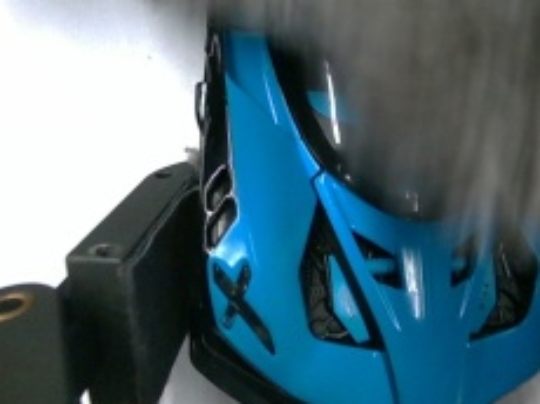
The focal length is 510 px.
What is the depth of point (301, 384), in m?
0.067
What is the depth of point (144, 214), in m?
0.071
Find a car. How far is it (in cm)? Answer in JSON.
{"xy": [383, 311], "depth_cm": 6.5}
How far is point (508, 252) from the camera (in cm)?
6.9
